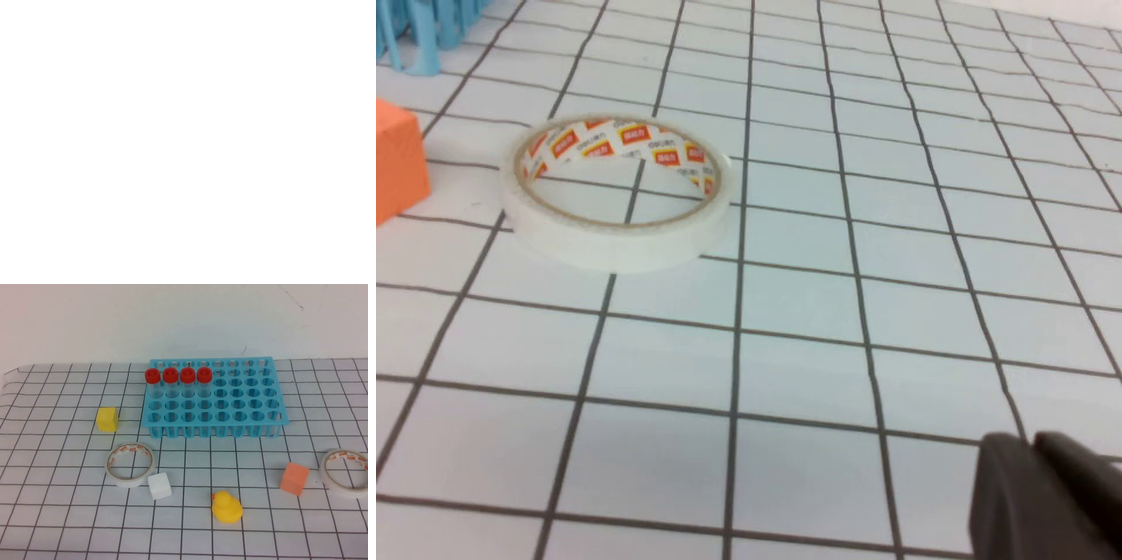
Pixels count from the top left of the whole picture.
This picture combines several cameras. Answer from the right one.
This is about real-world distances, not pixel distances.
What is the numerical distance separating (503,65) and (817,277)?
240 millimetres

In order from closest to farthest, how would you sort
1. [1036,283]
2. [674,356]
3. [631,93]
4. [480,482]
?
[480,482] → [674,356] → [1036,283] → [631,93]

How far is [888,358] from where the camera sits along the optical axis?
0.295 metres

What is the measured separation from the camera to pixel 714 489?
0.235 m

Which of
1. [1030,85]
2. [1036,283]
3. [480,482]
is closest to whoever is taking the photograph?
[480,482]

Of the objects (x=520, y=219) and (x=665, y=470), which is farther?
(x=520, y=219)

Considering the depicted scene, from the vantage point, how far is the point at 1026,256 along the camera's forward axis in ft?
1.217

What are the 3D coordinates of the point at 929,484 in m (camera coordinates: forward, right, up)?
(0.253, 0.068, -0.070)

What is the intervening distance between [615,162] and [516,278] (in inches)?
3.85

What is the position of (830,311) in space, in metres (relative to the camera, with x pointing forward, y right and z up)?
(0.310, 0.040, -0.010)

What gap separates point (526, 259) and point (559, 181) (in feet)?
0.193

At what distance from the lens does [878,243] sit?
1.168ft

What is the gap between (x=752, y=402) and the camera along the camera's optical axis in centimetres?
26.5

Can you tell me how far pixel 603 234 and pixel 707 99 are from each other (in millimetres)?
180

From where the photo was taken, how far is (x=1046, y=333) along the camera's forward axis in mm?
326

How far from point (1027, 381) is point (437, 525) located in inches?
9.09

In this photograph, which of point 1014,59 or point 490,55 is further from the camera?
point 1014,59

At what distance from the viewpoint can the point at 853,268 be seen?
1.104 feet

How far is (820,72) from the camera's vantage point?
1.633ft

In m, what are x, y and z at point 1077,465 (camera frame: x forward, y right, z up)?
(0.099, 0.047, -0.025)

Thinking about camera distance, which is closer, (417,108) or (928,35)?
(417,108)

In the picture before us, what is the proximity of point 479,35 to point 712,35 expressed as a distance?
158 millimetres

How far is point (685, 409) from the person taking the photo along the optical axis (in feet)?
0.843
